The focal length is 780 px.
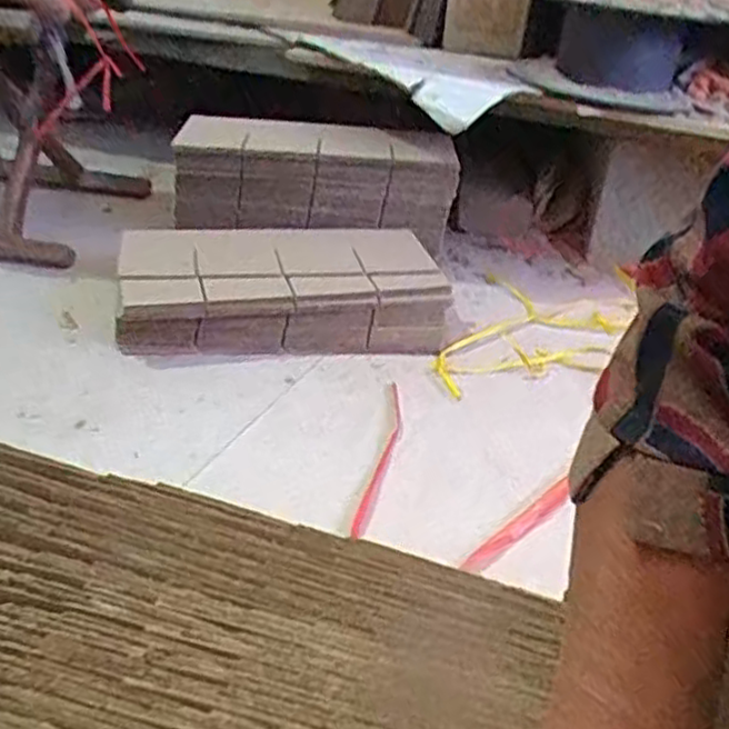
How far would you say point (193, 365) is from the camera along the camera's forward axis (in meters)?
0.775

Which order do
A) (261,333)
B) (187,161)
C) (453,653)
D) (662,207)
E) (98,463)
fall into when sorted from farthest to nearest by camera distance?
(662,207), (187,161), (261,333), (98,463), (453,653)

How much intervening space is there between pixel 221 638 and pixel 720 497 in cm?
22.0

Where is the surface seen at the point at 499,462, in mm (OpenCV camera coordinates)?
(120, 87, 691)

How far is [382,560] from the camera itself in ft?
1.312

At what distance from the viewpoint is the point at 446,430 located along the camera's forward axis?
0.727 m

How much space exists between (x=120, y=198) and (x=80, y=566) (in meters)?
0.834

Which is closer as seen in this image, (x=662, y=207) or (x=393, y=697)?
(x=393, y=697)

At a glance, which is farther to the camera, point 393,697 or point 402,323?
point 402,323

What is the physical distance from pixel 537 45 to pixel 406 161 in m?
0.251

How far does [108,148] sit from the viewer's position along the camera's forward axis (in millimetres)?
1179

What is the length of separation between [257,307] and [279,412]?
4.59 inches

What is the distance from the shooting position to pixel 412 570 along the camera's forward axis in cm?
39.5

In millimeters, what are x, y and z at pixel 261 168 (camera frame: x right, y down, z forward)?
(-123, -235, 933)

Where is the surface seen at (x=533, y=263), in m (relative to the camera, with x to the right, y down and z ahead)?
(0.229, -0.136, 1.056)

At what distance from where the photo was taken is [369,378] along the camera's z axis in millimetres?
799

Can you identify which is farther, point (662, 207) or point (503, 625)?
point (662, 207)

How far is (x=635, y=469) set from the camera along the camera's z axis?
287mm

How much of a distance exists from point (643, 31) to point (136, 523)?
2.715 ft

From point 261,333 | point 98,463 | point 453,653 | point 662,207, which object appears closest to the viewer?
point 453,653

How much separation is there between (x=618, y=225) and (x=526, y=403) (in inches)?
15.56

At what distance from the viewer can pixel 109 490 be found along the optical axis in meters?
0.429

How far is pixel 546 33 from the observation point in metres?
1.018
